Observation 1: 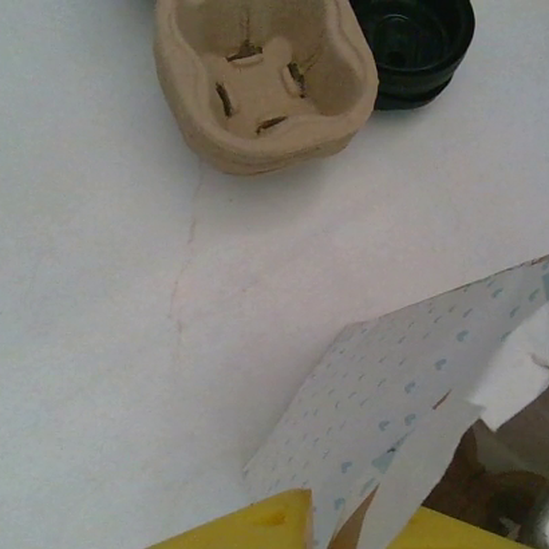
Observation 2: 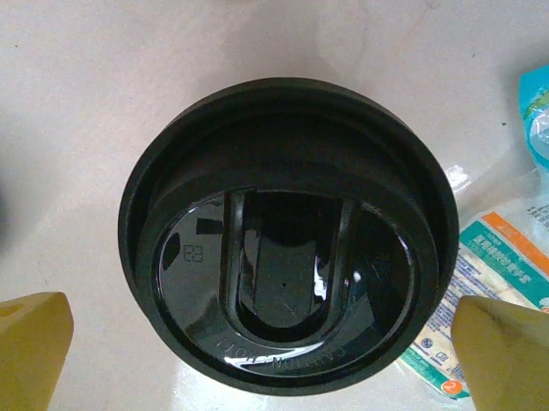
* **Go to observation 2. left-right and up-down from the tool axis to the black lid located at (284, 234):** 0.4 centimeters right, then 2.5 centimeters up
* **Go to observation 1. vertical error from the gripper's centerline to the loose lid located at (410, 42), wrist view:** 8.8 centimeters up
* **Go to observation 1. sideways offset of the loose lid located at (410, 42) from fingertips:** 5.3 centimeters right
